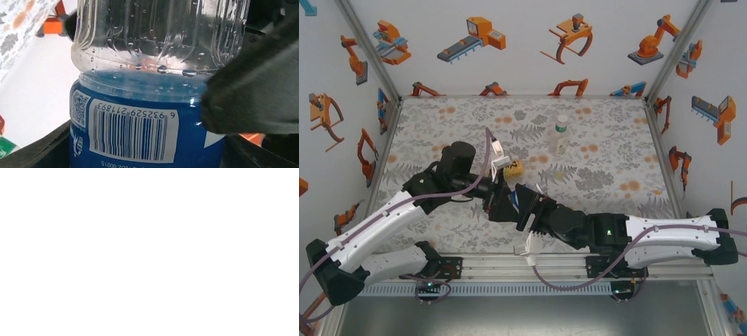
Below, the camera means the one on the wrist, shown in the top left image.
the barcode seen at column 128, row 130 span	2.8 cm
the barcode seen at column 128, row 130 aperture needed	1.7 cm
